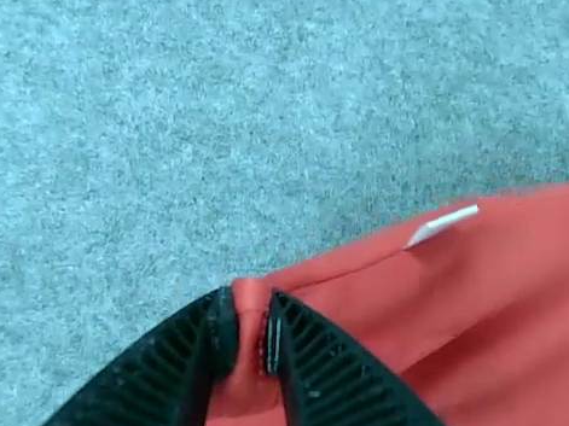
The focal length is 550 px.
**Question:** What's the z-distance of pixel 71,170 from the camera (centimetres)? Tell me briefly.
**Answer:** In this image, the depth of pixel 71,170 is roughly 22.0 centimeters.

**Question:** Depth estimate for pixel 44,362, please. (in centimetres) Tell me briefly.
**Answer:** The range from the camera to pixel 44,362 is 20.2 centimeters.

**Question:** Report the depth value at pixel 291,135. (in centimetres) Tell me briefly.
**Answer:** From where the picture was taken, pixel 291,135 is about 23.9 centimeters away.

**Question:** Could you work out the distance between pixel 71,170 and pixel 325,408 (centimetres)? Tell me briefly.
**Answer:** A straight line from pixel 71,170 to pixel 325,408 would be 16.6 centimeters long.

